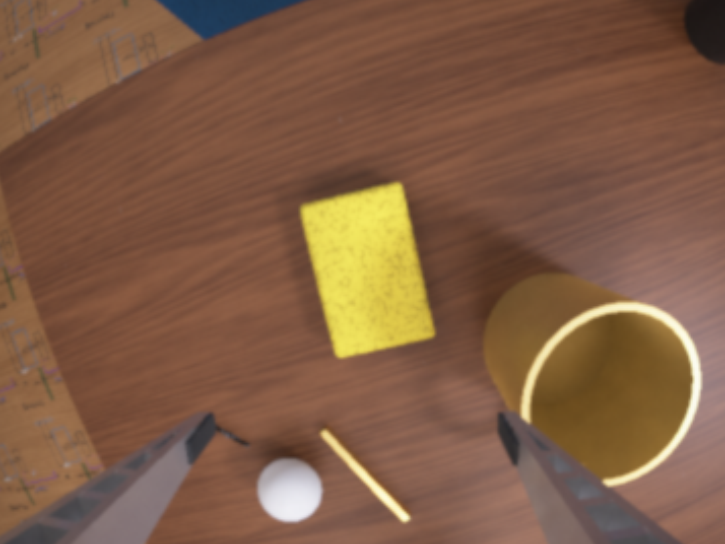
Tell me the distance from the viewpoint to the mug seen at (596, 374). approx. 0.301 m
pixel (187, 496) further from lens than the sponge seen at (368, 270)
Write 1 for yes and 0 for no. 1
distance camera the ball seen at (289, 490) approx. 0.288 m
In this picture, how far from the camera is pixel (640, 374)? approx. 0.253 m
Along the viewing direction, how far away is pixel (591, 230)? approx. 0.294 m
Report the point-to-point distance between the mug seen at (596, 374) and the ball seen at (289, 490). approx. 0.200 m
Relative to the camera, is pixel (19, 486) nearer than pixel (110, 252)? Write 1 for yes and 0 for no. 0
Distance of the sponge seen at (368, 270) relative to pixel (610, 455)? approx. 0.158 m
